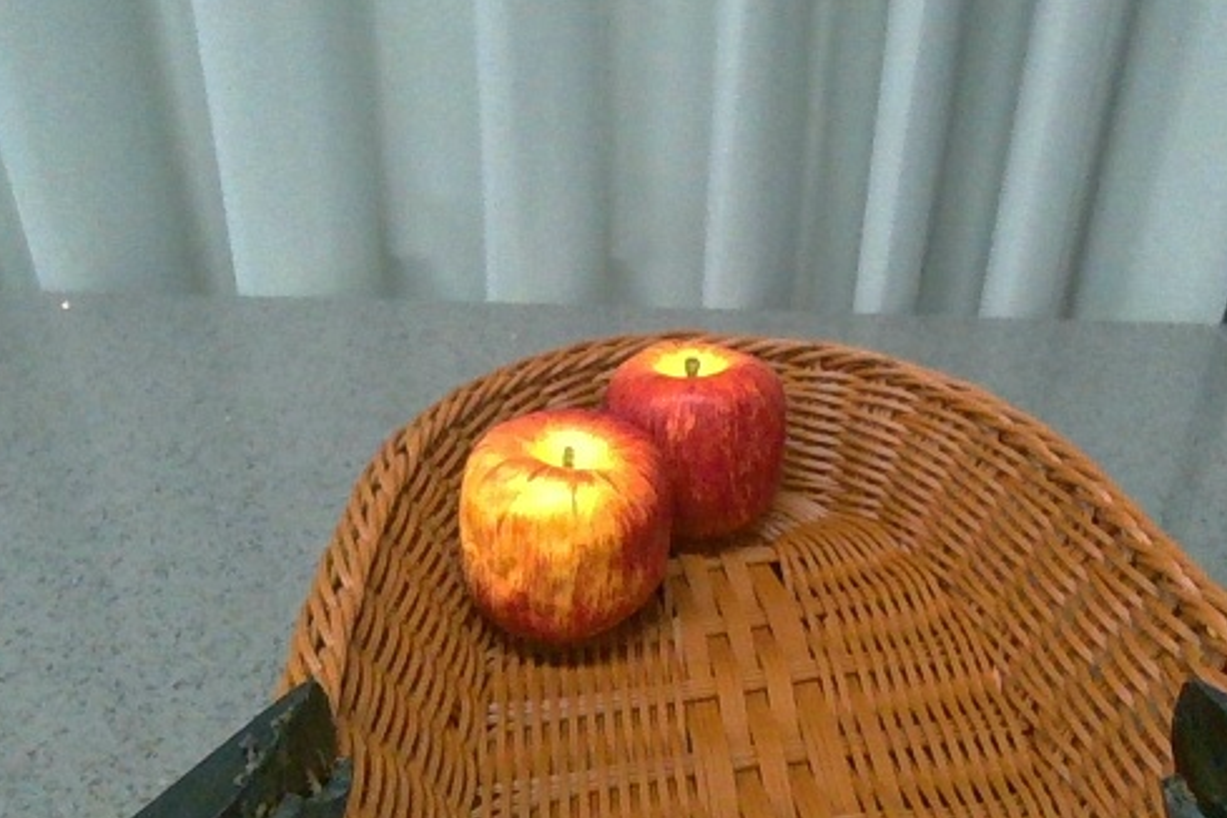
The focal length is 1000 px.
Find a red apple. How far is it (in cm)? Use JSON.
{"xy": [711, 402], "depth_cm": 34.2}
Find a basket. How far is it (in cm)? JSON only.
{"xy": [829, 816], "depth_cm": 26.7}
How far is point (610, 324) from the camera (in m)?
0.628
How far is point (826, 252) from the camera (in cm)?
67.0
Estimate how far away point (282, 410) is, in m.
0.511
